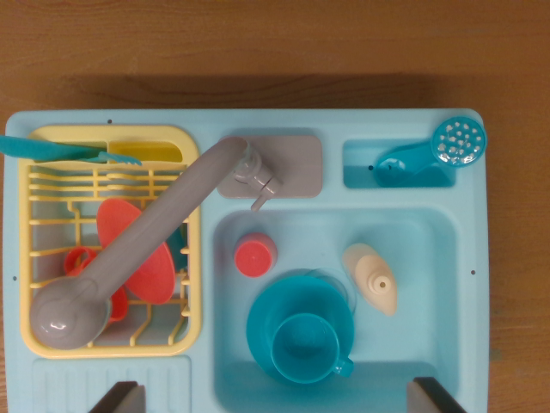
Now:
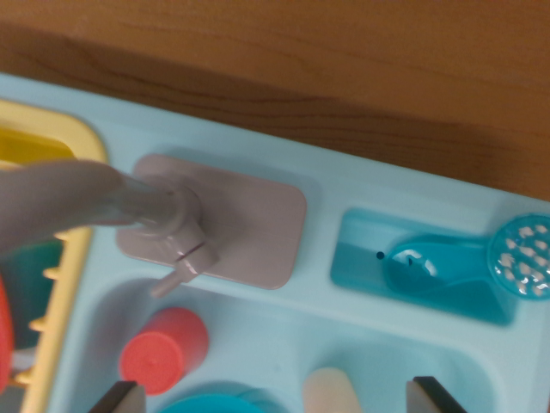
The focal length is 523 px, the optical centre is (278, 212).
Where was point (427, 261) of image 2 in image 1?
[400, 161]
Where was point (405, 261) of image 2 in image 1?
[386, 167]
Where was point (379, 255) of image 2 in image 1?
[370, 167]
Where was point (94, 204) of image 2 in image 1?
[244, 156]
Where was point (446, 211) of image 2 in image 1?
[403, 128]
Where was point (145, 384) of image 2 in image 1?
[252, 271]
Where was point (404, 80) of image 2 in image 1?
[359, 49]
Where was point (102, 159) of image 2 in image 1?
[194, 147]
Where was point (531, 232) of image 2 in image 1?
[451, 127]
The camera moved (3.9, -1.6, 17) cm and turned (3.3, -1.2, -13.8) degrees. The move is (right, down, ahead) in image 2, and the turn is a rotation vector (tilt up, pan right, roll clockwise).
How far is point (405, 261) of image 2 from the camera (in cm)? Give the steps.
In image 1: (386, 167)
Lens distortion: small
Corrected for the turn = (386, 167) rotated by (-3.3, 1.2, 13.8) degrees = (401, 225)
Disparity in y = 225 - 261 = -36 px
Pixels from centre = 225 - 212 = 13 px
Depth = (focal length * move down - pixels from centre * move ahead) / disparity = (523 * (-1.6) - 13 * 17) / (-36) = (-836.8 - 221) / (-36) = -1057.8 / (-36) = 29.4 cm
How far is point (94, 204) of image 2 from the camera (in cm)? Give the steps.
In image 1: (244, 156)
Lens distortion: small
Corrected for the turn = (244, 156) rotated by (-3.3, 1.2, 13.8) degrees = (266, 181)
Disparity in x = 266 - 94 = 172 px
Pixels from centre = 266 - 278 = -12 px
Depth = (focal length * move right - pixels from centre * move ahead) / disparity = (523 * 3.9 - (-12) * 17) / 172 = (2039.7 - (-204)) / 172 = 2243.7 / 172 = 13.0 cm
